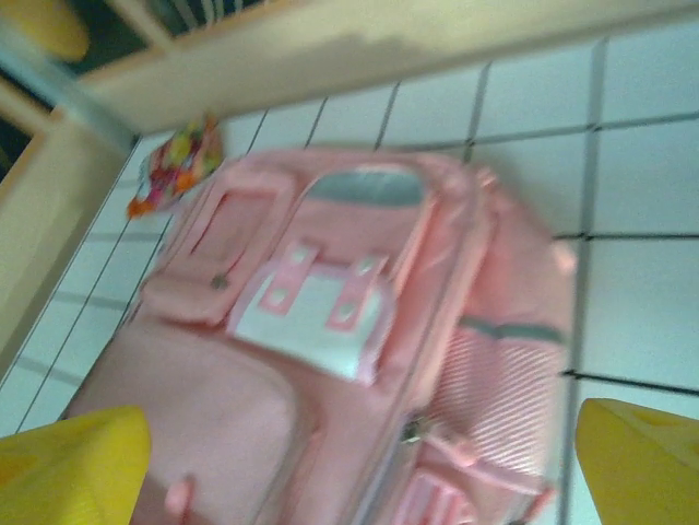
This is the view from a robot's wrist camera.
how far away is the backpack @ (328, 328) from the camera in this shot ~267 millimetres.
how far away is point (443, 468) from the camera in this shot ~233 millimetres.
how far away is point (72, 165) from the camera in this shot ~745 millimetres.
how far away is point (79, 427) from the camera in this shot ~80 millimetres.
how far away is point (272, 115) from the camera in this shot ~579 millimetres.
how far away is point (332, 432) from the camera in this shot ~236 millimetres.
